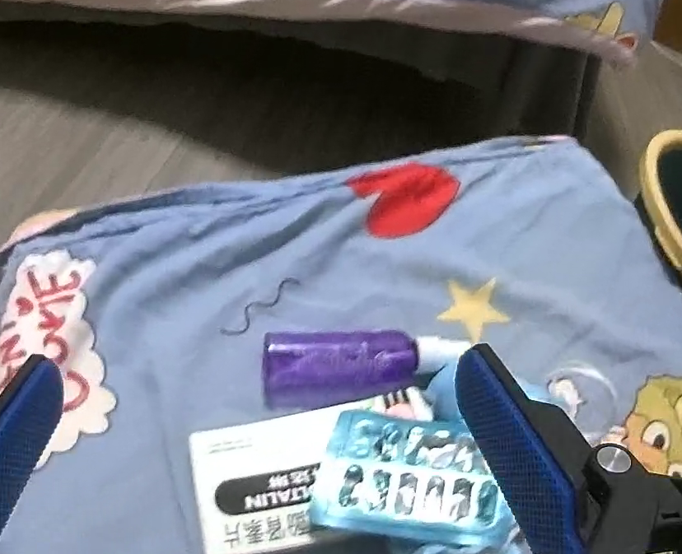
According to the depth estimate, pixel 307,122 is 0.779 m from the camera.
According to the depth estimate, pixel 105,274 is 0.299 m from the camera.
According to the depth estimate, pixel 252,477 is 0.242 m from the camera.
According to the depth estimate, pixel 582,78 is 0.580 m from the camera.
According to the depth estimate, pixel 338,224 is 0.357 m from the camera.
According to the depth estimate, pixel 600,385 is 0.322 m from the camera.
